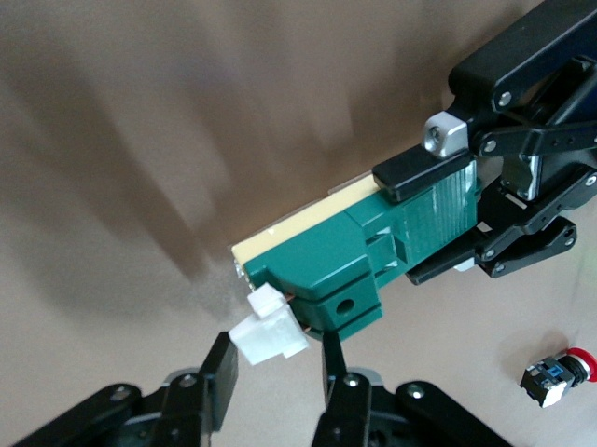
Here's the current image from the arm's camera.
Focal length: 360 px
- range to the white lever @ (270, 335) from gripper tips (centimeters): 2
